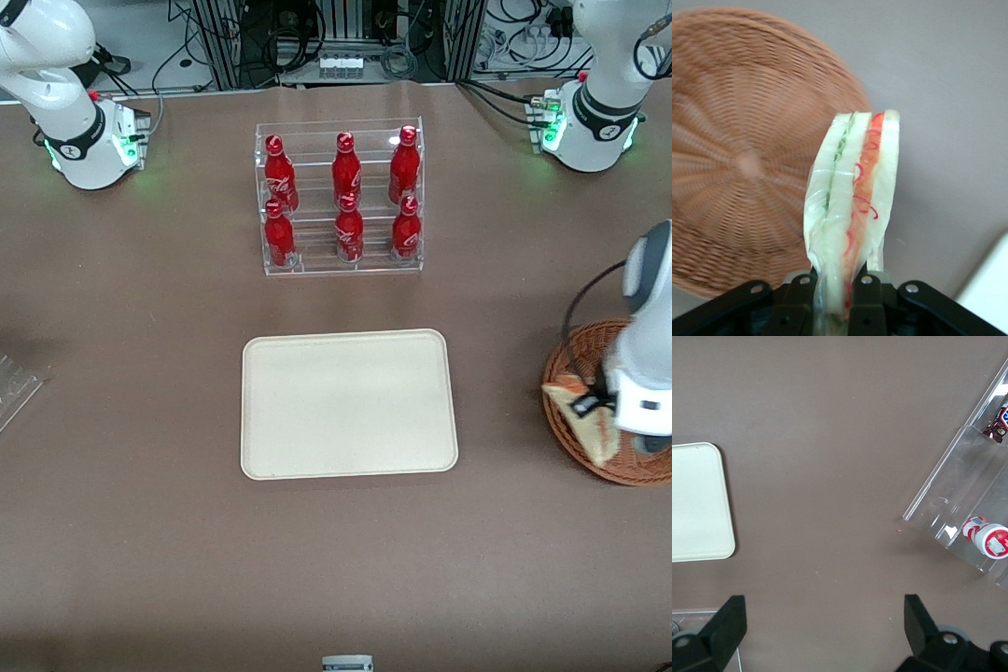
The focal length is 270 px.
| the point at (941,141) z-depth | 30.0 cm |
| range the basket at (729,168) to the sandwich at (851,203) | 22.6 cm |
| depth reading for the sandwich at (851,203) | 14.2 cm |
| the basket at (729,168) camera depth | 32.5 cm |
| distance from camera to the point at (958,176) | 30.4 cm |
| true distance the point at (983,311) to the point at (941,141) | 22.0 cm |
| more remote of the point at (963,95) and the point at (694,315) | the point at (963,95) |
